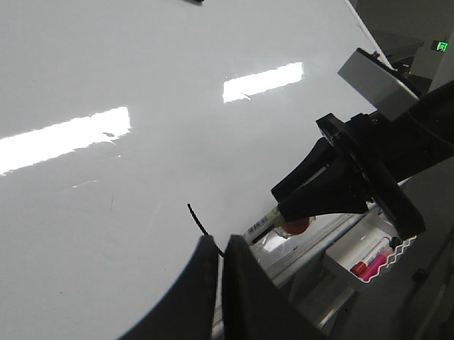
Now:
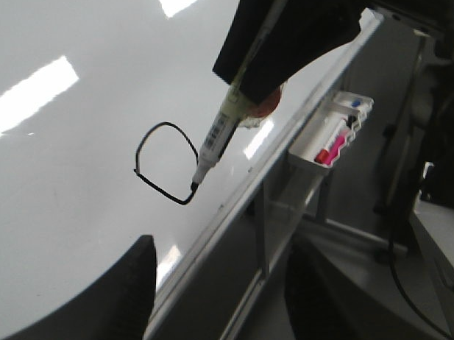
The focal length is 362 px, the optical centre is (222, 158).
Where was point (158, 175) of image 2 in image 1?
[207, 219]
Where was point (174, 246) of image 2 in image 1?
hidden
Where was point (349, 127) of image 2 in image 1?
[393, 249]
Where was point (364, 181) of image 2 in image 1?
[385, 322]
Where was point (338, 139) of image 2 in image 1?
[379, 257]
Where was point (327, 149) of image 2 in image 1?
[366, 263]
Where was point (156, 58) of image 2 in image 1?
[234, 116]
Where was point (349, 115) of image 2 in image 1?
[393, 236]
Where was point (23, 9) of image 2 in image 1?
[139, 41]
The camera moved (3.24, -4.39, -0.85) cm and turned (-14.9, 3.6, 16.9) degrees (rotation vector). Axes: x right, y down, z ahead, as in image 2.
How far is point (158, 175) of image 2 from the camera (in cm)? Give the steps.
In image 1: (207, 219)
Lens distortion: small
Corrected for the turn = (207, 219) rotated by (14.9, -3.6, -16.9) degrees = (189, 131)
Parallax in y = 131 − 175 = -44 px
Pixels from centre = 131 − 158 = -27 px
Depth = (focal length × move down − pixels from centre × move ahead) / parallax = (362 × (-4.39) − (-27) × (-0.85)) / (-44) = (-1589.18 − 22.95) / (-44) = -1612.13 / (-44) = 36.6 cm
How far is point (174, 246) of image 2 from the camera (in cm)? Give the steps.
In image 1: hidden, so can't triangulate
Depth by eye ≈ 34.3 cm
